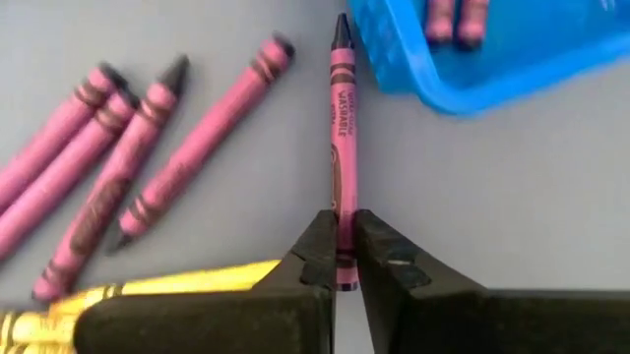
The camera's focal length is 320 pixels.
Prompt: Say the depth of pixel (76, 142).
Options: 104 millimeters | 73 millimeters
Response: 104 millimeters

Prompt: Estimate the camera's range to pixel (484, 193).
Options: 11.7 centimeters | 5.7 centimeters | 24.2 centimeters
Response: 11.7 centimeters

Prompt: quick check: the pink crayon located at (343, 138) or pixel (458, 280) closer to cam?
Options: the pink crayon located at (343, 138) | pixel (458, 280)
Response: pixel (458, 280)

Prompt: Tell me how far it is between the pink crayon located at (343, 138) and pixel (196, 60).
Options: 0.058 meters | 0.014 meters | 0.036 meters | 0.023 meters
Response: 0.058 meters

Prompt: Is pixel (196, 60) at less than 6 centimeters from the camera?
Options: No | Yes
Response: No

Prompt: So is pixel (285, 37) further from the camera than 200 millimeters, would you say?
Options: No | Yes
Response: No

